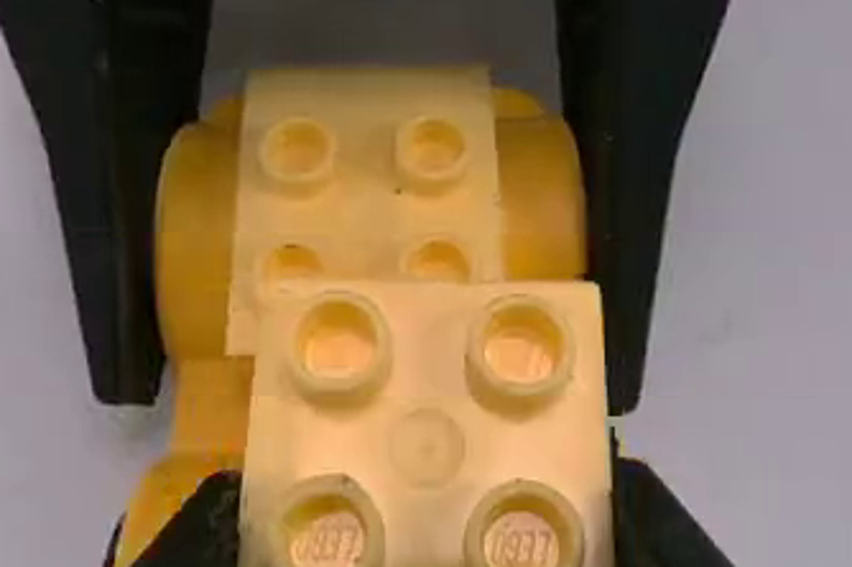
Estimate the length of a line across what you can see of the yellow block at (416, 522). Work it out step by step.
True size ≈ 3.1 cm
Opposite edges: (243, 522), (610, 522)
Size in pixels = 610 - 243 = 367 px
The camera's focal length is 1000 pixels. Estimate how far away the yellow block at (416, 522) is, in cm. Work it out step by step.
Depth = focal length * true size / size in pixels = 1000 * 3.1 / 367 = 8.4 cm
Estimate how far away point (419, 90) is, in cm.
12.7
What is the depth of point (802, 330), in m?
0.154
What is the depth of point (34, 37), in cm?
11.6
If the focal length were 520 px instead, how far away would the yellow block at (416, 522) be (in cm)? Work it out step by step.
Depth = focal length * true size / size in pixels = 520 * 3.1 / 367 = 4.4 cm
